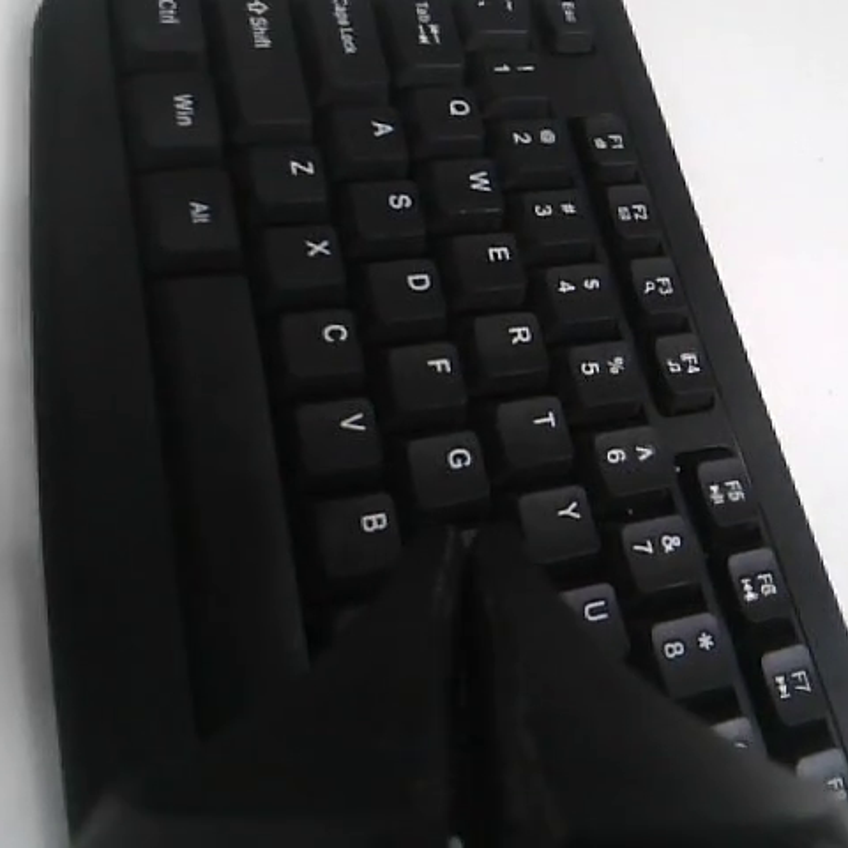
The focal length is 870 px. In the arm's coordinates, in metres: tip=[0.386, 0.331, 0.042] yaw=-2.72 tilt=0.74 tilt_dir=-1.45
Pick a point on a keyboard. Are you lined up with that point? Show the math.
Keyboard: pixel (375, 281)
Going straight down, the gripper lands at: (403, 647)
Gap right in the image ≈ -0.008 m
Gap up in the image ≈ 0.070 m
Image right, in the arm's axes = (cos(yaw), sin(yaw)) = (cos(-2.72), sin(-2.72)) = (-0.912, -0.409)
Image up, in the arm's axes = (-sin(yaw), cos(yaw)) = (0.409, -0.912)
Move = gap right * image right + gap up * image up = -0.008 * (-0.912, -0.409) + 0.070 * (0.409, -0.912) = (0.036, -0.061) m
Target = tip + move = (0.386, 0.331) + (0.036, -0.061) = (0.422, 0.270) m
Length of the move = sqrt(0.036^2 + (-0.061)^2) = 0.071 m
Lined up (within 0.02 m)? 0.071 >= 0.02, so no
